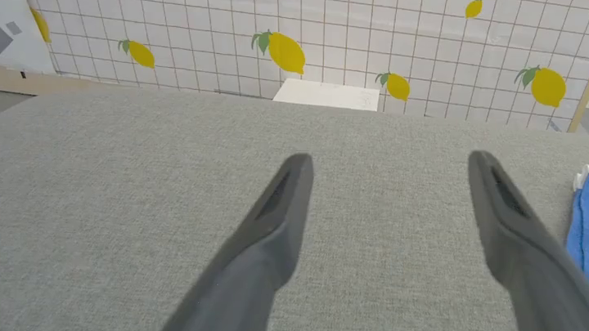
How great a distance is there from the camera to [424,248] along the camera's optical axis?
0.239m

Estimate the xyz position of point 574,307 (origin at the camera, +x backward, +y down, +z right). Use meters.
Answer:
(-0.055, 0.022, 0.042)

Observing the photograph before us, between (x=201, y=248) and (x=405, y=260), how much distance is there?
0.118m

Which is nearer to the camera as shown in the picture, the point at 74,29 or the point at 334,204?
the point at 334,204

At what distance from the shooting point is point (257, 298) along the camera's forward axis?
7.8 cm

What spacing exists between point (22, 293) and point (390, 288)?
190mm

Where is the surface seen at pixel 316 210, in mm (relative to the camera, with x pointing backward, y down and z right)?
(-269, 29, 14)

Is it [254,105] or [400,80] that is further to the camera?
[400,80]

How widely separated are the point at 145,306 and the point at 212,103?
227mm

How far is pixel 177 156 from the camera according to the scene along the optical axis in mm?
325

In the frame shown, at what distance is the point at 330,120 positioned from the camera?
0.376 m

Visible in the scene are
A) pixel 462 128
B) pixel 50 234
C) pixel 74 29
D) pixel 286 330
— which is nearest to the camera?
pixel 286 330

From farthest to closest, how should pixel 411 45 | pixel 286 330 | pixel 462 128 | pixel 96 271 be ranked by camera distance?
1. pixel 411 45
2. pixel 462 128
3. pixel 96 271
4. pixel 286 330

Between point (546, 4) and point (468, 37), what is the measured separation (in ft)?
0.530

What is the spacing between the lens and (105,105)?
16.05 inches

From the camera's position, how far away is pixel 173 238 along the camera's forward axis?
0.844 feet

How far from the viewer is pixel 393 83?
0.869 meters

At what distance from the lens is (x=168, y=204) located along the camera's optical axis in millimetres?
281

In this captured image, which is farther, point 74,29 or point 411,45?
point 74,29

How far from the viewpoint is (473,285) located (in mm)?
215

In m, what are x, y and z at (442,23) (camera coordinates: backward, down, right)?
(-0.761, -0.292, 0.298)

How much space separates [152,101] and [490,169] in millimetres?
376

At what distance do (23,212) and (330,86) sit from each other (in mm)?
695
